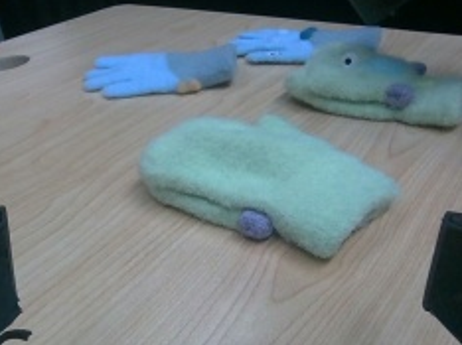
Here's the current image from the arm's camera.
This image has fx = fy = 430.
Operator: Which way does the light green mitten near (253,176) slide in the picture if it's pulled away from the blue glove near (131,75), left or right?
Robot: Right.
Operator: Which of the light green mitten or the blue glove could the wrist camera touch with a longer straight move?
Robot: The blue glove.
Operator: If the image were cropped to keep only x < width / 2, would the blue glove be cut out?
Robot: No.
